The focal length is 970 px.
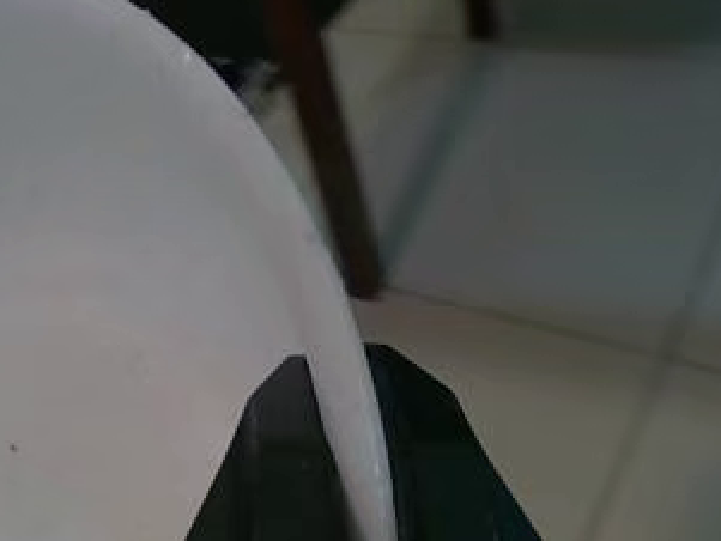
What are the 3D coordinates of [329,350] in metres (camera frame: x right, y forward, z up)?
(-0.003, 0.082, -0.007)

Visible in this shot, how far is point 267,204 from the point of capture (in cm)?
8.6

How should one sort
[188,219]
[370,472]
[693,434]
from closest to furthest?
[370,472], [188,219], [693,434]

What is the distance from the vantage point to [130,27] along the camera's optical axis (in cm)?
9.6

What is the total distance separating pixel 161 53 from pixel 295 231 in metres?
0.02

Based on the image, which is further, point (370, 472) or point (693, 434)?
point (693, 434)

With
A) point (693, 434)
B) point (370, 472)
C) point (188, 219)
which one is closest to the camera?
point (370, 472)

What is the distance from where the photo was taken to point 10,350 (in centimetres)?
13.3

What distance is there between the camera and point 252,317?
4.33 inches

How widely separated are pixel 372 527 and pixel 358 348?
1.4cm

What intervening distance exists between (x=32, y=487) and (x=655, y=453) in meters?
0.90

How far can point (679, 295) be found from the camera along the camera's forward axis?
109.8cm

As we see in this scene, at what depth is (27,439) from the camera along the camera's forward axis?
0.429ft

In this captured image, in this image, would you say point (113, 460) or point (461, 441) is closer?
point (461, 441)

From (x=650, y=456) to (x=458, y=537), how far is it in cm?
93.6

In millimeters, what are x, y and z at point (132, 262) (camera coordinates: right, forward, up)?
(-29, 122, 1)

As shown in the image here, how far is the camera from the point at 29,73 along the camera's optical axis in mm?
113

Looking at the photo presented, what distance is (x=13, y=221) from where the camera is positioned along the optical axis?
0.13 m

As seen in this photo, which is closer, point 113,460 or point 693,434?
point 113,460

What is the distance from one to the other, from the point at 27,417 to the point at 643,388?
945 mm

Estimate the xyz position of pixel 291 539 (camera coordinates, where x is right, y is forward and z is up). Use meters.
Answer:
(-0.005, 0.072, -0.020)

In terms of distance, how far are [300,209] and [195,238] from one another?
0.100 feet

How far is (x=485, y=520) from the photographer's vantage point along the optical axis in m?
0.08
